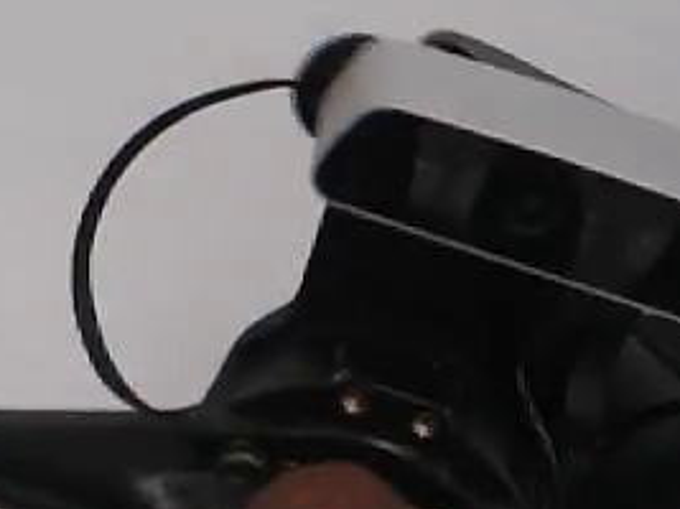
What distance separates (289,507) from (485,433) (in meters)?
0.130

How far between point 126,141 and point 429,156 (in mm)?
459

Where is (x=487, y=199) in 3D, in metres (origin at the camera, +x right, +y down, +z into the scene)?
(0.025, -0.009, 0.217)

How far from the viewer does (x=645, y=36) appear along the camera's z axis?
65.7cm

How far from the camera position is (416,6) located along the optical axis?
64.1 centimetres

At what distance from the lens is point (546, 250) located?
0.707 ft

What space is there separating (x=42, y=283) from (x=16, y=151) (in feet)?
0.255

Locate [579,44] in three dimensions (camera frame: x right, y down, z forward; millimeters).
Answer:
(123, -108, 656)

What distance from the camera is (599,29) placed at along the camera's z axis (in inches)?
25.71

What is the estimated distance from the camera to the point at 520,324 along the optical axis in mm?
248

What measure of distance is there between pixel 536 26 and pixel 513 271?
1.420 feet

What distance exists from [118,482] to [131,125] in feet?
1.474

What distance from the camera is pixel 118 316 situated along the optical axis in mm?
702

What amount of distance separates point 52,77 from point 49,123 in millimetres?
25

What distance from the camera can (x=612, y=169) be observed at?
0.203m

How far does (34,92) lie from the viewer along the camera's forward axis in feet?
2.109

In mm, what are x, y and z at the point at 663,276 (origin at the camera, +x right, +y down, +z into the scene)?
(53, 4, 207)

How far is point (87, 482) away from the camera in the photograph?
224 mm
